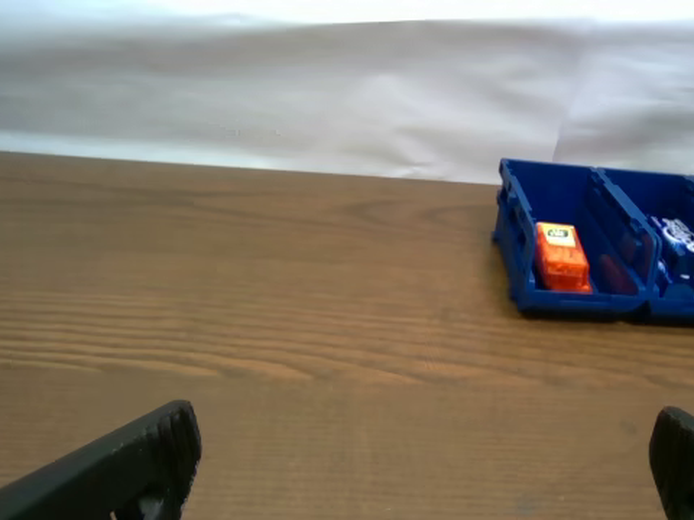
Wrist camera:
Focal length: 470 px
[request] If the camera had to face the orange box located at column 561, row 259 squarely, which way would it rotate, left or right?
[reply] Right.
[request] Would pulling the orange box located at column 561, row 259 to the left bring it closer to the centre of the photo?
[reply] Yes.
